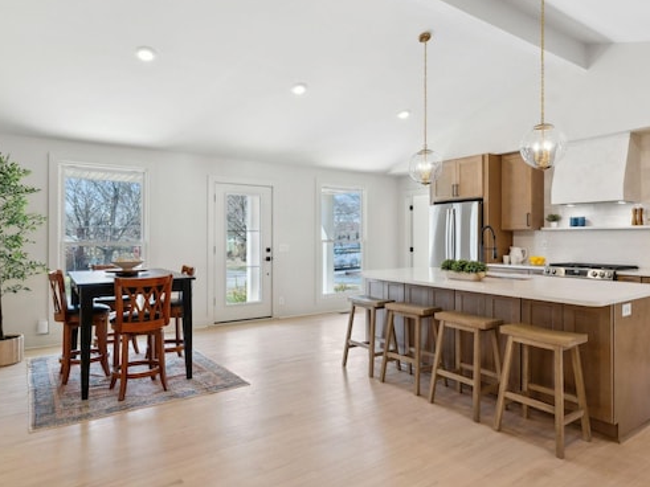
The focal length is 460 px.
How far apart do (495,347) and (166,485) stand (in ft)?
7.43

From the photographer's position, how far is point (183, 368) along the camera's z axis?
14.1ft

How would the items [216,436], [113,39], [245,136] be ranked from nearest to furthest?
[216,436]
[113,39]
[245,136]

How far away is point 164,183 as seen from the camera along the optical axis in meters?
6.00

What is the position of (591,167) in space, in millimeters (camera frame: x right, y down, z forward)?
(3004, -858, 5059)

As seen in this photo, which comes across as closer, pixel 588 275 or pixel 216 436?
pixel 216 436

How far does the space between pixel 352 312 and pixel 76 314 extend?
7.74ft

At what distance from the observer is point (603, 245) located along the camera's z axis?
5.26m

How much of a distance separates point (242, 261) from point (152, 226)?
1324mm

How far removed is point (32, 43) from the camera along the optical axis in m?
3.75

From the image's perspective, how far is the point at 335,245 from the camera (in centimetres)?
748

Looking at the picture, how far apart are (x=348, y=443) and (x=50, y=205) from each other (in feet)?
14.6

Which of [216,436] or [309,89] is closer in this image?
[216,436]

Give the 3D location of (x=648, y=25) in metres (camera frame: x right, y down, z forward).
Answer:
(2.89, -1.95, 4.00)

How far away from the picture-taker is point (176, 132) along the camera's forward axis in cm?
555

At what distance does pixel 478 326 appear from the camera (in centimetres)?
307

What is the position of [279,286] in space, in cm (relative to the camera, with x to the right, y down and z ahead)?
(-67, 64, 687)

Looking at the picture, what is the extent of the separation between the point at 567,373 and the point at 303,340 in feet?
10.1

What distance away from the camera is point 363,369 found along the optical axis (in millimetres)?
4194

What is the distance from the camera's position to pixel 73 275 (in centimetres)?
432

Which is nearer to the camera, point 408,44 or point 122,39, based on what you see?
point 122,39

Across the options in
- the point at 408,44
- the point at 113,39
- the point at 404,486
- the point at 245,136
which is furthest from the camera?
the point at 245,136

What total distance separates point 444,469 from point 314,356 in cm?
240
